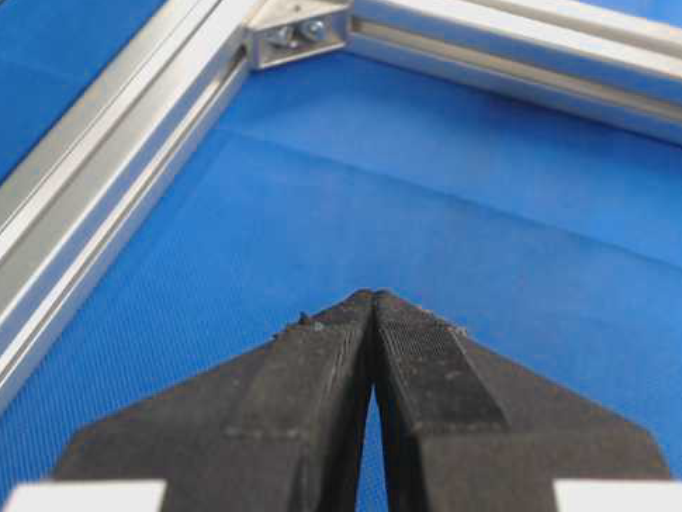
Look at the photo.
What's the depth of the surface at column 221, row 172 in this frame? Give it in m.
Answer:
0.311
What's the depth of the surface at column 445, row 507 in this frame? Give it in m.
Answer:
0.067
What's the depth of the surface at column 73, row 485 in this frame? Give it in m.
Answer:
0.070
